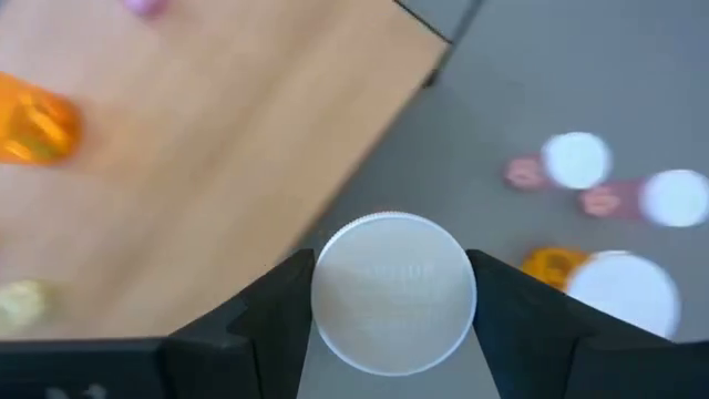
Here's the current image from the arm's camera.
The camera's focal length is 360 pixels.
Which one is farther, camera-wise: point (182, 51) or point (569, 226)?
point (569, 226)
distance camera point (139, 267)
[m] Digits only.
0.189
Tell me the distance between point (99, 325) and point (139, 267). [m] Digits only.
0.039
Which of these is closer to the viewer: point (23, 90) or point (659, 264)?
point (23, 90)
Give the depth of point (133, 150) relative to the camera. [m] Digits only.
0.187
